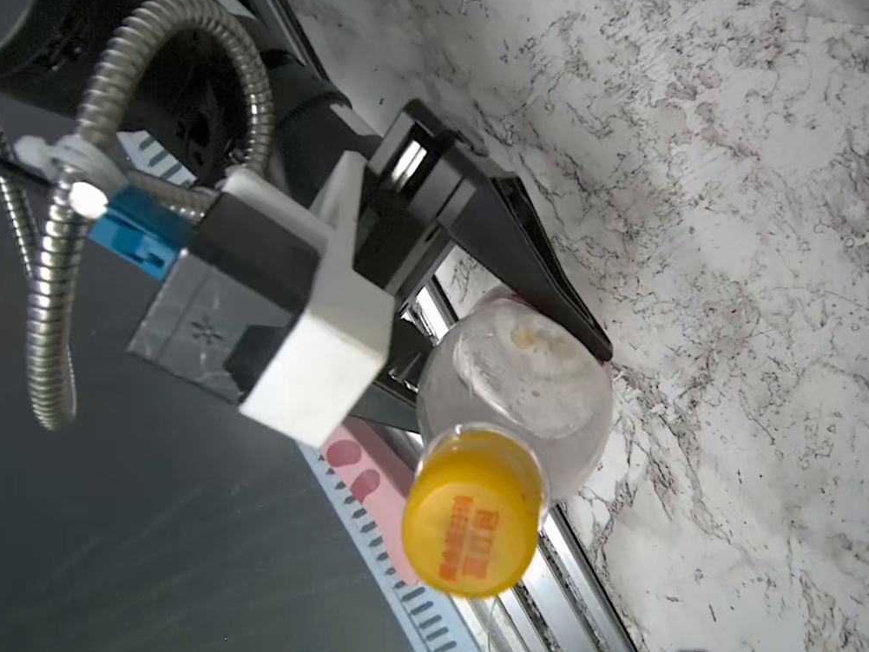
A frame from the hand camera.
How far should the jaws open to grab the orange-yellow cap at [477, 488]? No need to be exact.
About 1 inch.
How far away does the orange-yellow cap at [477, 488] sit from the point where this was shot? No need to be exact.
Estimated at 5 inches.
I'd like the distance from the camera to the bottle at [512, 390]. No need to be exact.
Approximately 7 inches.
